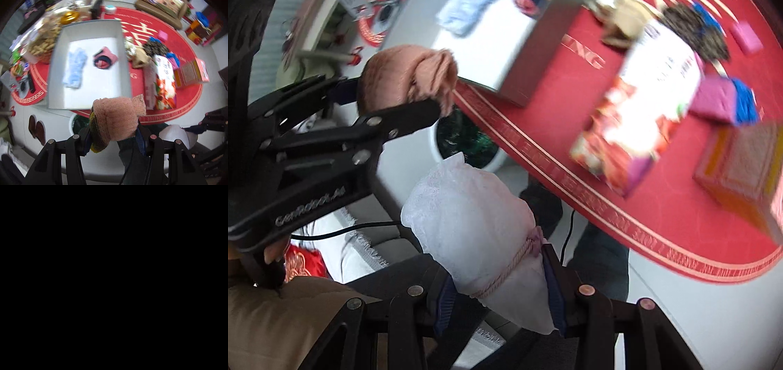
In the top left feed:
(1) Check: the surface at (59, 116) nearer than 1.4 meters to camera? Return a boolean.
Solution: True
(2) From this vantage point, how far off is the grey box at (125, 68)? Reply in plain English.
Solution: Relative to the camera, the grey box at (125, 68) sits at a depth of 0.21 meters.
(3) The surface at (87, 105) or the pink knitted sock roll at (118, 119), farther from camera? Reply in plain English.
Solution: Comparing the pink knitted sock roll at (118, 119) and the surface at (87, 105), the more distant object is the surface at (87, 105).
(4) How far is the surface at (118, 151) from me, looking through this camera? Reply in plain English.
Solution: Seen from the camera, the surface at (118, 151) lies at a depth of 0.69 meters.
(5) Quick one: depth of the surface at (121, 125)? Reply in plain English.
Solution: Relative to the camera, the surface at (121, 125) sits at a depth of 0.09 meters.
